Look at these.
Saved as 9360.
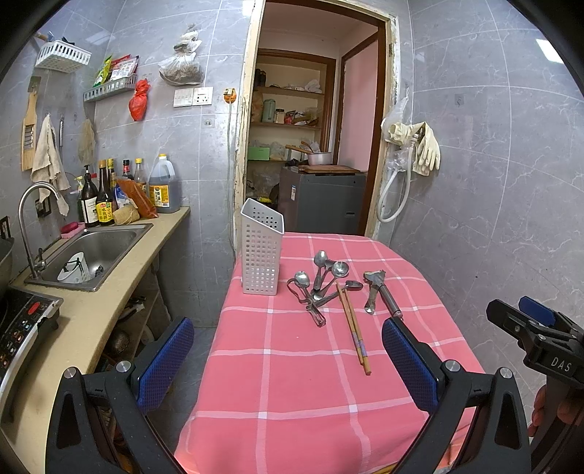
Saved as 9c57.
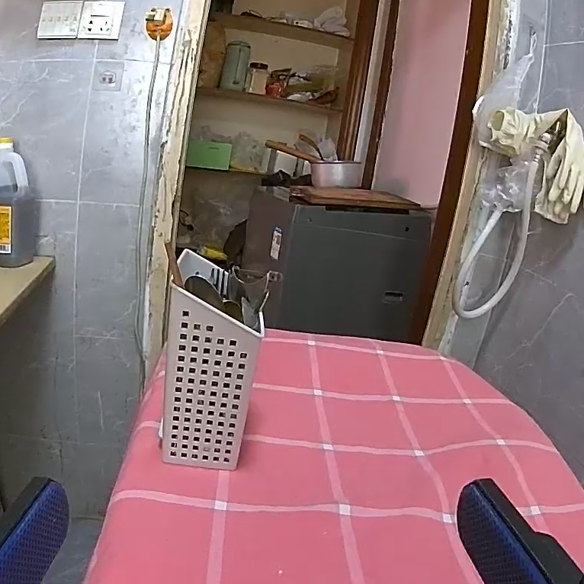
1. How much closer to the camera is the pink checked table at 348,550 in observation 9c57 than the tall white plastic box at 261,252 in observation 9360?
7.0 cm
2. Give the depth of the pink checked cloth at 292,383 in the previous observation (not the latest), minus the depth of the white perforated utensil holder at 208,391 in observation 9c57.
-12.5 cm
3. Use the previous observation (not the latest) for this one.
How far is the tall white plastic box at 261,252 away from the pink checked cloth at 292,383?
23.2 cm
